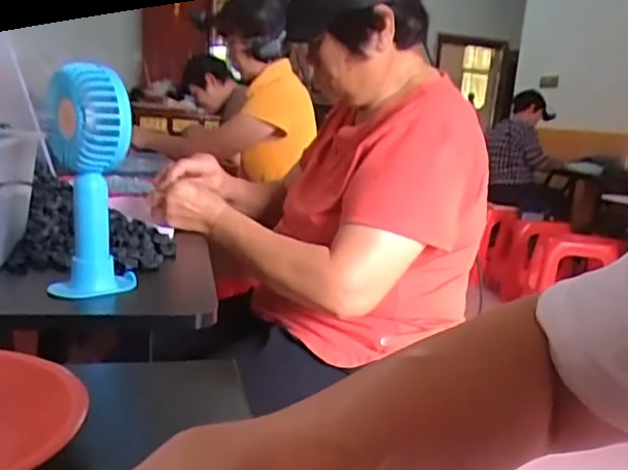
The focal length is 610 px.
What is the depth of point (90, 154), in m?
0.59
